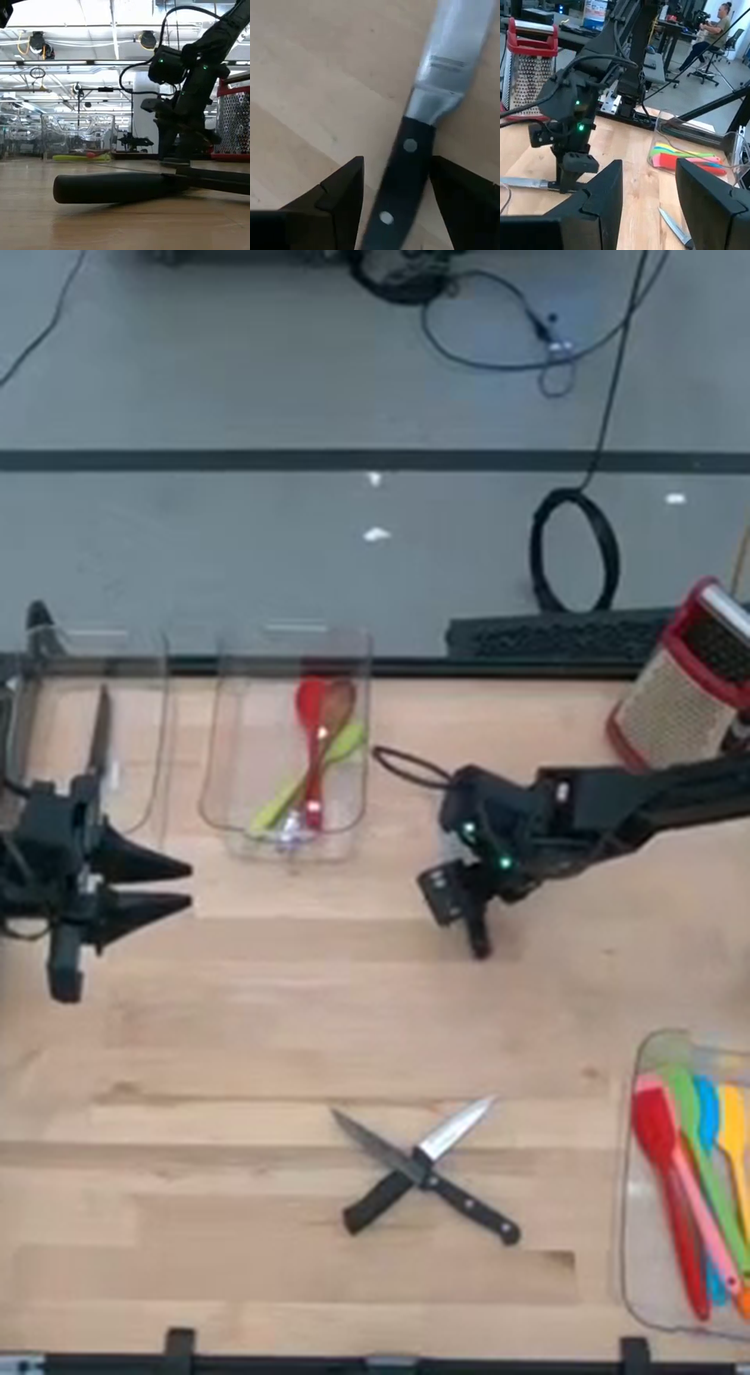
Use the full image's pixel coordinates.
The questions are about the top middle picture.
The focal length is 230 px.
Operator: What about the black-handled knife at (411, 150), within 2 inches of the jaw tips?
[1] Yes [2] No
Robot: [1]
